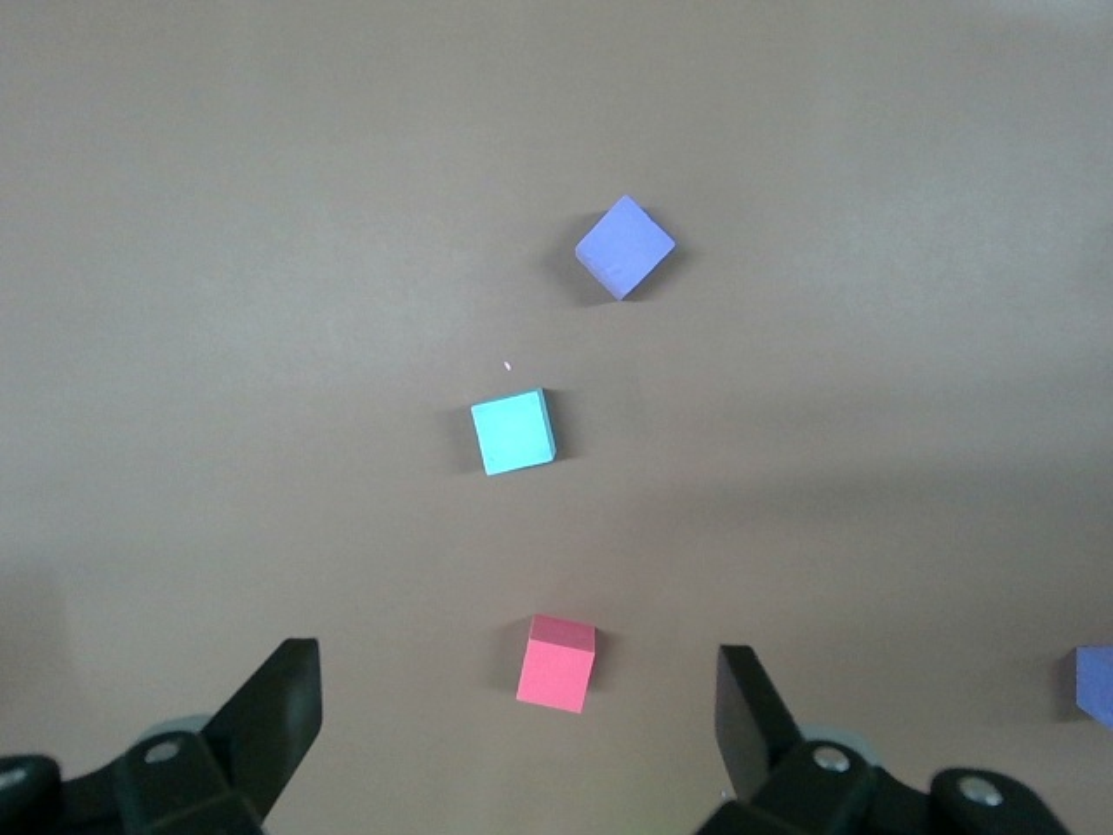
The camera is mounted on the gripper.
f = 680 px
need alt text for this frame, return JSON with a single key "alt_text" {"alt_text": "Wrist camera view of colored blocks scattered on a plain gray-beige surface, with black gripper fingers at the bottom."}
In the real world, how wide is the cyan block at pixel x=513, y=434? 6.7 cm
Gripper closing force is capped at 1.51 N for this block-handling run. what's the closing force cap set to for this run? 1.51 N
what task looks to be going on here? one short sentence The robot seems to be getting ready to pick up one of the small colored blocks.
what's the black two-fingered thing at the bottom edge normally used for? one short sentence It's a gripper, used for grasping and moving objects.
